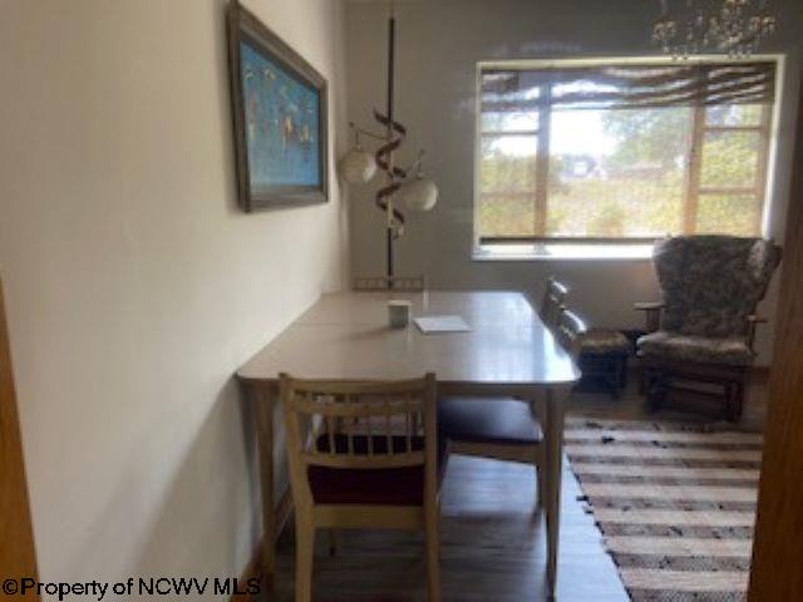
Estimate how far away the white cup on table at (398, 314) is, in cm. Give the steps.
Opposite edges: (398, 299), (398, 328)
True span: about 12.3 cm
Span in pixels = 328 - 299 = 29 px
Focal length: about 590 px
Depth = focal length * true span / span in pixels = 590 * 12.3 / 29 = 250.2 cm
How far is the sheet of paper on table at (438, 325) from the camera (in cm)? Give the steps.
Opposite edges: (414, 324), (467, 323)
True span: about 22.6 cm
Span in pixels = sqrt((467 - 414)^2 + (324 - 323)^2) = 53 px
Depth = focal length * true span / span in pixels = 590 * 22.6 / 53 = 251.6 cm
